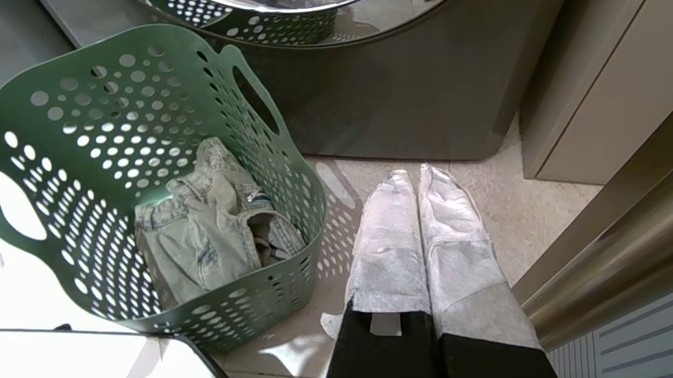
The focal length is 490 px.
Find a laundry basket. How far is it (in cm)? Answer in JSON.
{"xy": [118, 82], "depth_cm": 66.1}
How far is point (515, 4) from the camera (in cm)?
55.2
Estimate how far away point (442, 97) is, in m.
0.71
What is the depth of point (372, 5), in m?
0.54
